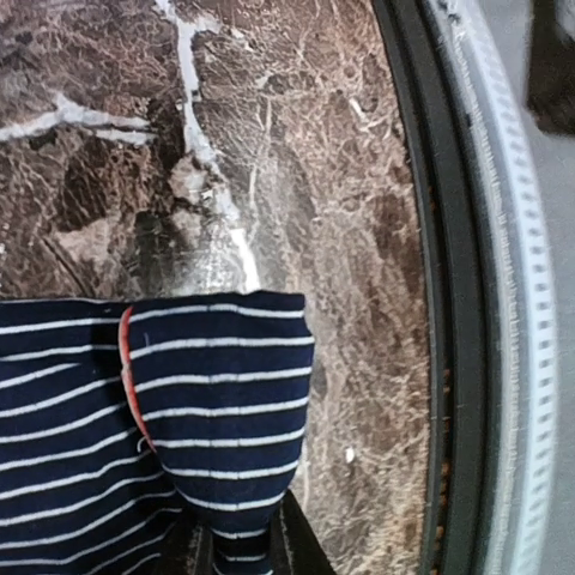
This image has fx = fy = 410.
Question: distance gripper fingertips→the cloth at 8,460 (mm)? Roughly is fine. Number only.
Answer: 58

